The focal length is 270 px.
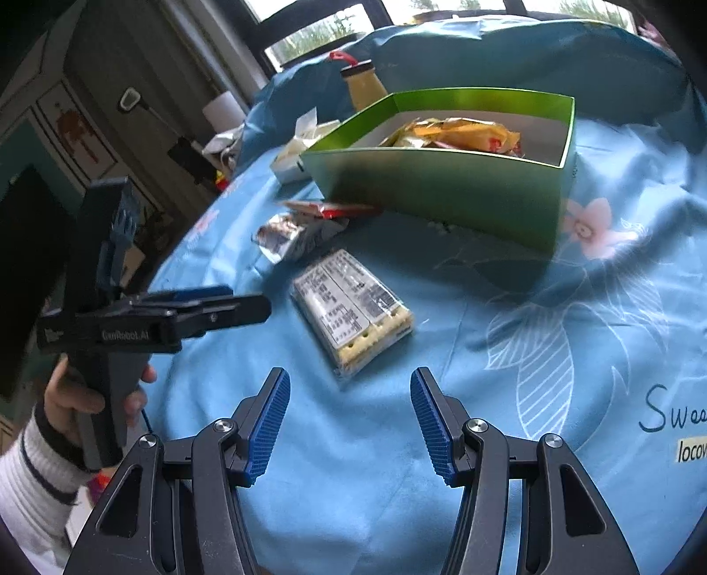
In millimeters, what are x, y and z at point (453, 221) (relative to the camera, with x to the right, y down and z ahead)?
(86, -68, 212)

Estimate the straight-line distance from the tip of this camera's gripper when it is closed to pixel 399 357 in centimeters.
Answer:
4.1

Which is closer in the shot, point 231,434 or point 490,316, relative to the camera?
point 231,434

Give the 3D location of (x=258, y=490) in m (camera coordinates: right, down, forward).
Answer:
(-0.058, 0.118, 0.134)

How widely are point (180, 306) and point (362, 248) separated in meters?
0.164

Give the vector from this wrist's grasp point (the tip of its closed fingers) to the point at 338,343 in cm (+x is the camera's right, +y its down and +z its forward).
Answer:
(-0.9, -1.2, 3.6)

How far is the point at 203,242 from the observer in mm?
413

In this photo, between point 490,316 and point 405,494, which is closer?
point 405,494

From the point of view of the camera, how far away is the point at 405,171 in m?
0.200

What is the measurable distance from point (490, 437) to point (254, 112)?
0.907 metres

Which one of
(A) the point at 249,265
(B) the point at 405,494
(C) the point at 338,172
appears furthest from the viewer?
(A) the point at 249,265

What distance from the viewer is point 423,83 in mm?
388

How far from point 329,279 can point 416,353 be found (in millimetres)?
88

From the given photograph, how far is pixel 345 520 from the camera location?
107mm

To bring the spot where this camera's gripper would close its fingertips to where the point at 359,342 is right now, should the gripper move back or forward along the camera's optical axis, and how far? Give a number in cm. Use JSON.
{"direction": "forward", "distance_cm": 3.2}

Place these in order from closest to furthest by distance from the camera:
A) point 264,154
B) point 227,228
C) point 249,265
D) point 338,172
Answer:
point 338,172 → point 249,265 → point 227,228 → point 264,154

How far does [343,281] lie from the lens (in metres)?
0.201

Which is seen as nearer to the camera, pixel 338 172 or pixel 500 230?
pixel 500 230

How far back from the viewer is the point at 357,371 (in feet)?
0.531

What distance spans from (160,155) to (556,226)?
2.179 meters

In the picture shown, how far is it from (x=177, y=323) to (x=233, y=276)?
8.38 inches

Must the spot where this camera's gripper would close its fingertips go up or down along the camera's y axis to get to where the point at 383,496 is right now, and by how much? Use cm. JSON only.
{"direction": "down", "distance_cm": 6.1}

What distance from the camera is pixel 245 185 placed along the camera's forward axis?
49.9 centimetres

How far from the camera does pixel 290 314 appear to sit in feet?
0.737

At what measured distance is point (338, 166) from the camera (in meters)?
0.249

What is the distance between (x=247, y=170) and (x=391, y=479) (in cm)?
67.9

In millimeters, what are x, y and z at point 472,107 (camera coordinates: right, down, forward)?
(158, -253, 261)
